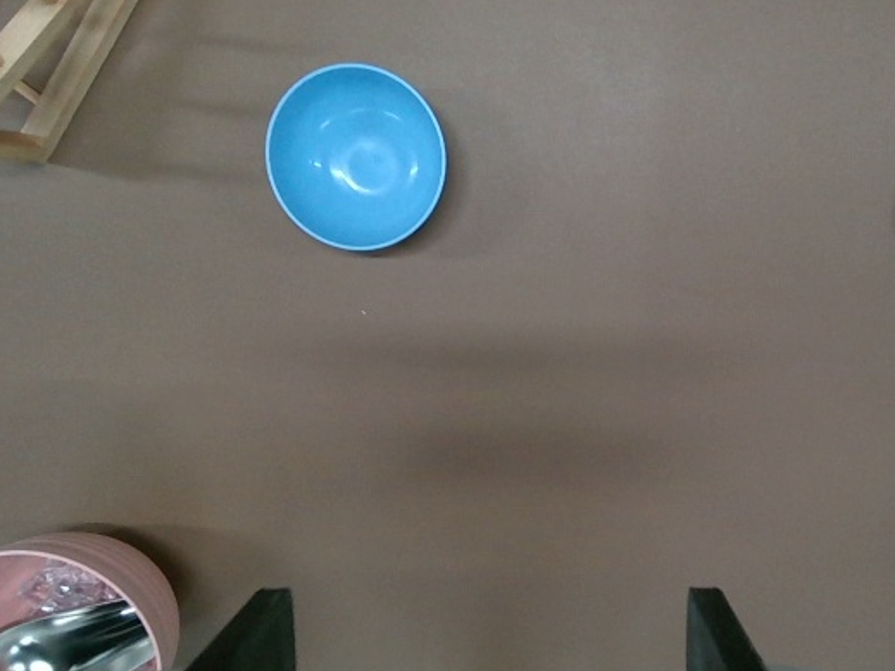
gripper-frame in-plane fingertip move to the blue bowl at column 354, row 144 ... left 0.133 metres / up 0.193 metres
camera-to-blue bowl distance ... 0.525 metres
